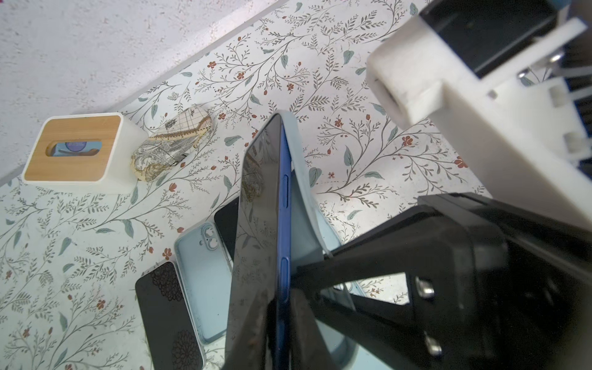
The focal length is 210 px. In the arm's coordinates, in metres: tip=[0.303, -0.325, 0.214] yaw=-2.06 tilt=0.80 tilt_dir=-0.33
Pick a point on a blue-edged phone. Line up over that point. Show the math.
Blue-edged phone: pixel (270, 267)
Spot straight below the gripper: (282, 300)
Offset right in the image ≈ -0.008 m
Offset up in the image ≈ 0.013 m
Image right, in the arm's axes = (cos(yaw), sin(yaw)) = (cos(-2.06), sin(-2.06)) = (-0.470, -0.883)
Image up, in the arm's axes = (-sin(yaw), cos(yaw)) = (0.883, -0.470)
Move = offset right · image right + offset up · image up = -0.008 · (-0.470, -0.883) + 0.013 · (0.883, -0.470) = (0.015, 0.001) m
New position = tip + move = (0.303, -0.325) + (0.015, 0.001) = (0.318, -0.324) m
Distance to move = √(0.015² + 0.001²) = 0.015 m
Already lined up (within 0.02 m)? 0.015 < 0.02, so yes
